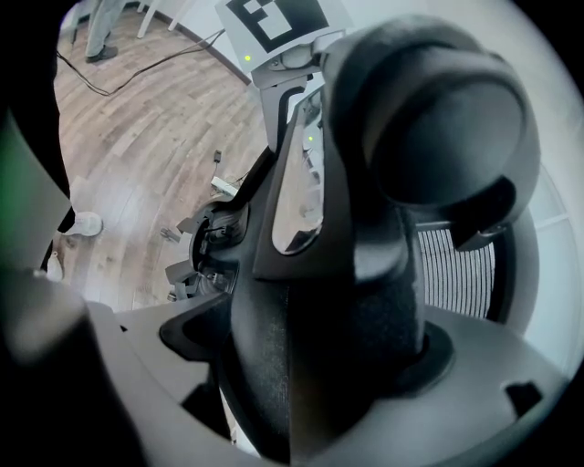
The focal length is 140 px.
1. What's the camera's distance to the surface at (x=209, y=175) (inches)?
36in
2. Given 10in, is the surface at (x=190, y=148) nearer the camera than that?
no
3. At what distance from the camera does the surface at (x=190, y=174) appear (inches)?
31in
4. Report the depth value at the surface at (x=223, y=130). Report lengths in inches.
39in
